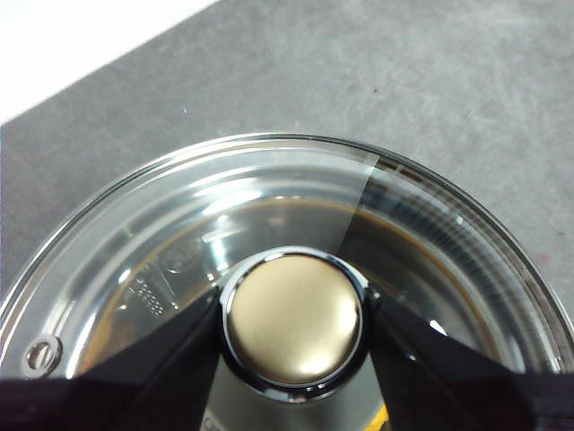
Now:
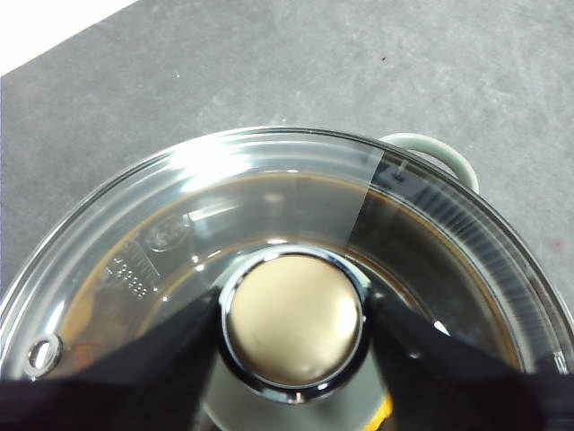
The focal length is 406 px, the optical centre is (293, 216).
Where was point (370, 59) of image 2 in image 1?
[363, 91]
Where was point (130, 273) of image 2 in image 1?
[149, 292]
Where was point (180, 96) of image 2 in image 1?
[187, 129]
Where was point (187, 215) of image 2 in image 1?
[200, 239]
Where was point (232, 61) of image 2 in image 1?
[235, 96]
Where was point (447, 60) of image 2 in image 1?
[435, 90]
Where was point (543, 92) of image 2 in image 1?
[525, 117]
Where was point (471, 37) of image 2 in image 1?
[456, 68]
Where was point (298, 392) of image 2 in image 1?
moved
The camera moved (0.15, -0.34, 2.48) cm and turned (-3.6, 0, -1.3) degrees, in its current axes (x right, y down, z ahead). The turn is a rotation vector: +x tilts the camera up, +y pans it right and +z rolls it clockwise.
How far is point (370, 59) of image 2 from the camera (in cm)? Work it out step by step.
Match in image 1: (363, 91)
Lens distortion: small
Corrected for the turn = (363, 91) rotated by (3.6, 0, 1.3) degrees = (368, 64)
Parallax in y = 64 - 59 = 5 px, too small to triangulate
Depth by eye ≈ 45.4 cm
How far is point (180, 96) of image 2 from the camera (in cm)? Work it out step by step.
Match in image 1: (187, 129)
Lens distortion: small
Corrected for the turn = (187, 129) rotated by (3.6, 0, 1.3) degrees = (188, 99)
Parallax in x = 188 - 180 = 8 px, too small to triangulate
Depth by eye ≈ 42.1 cm
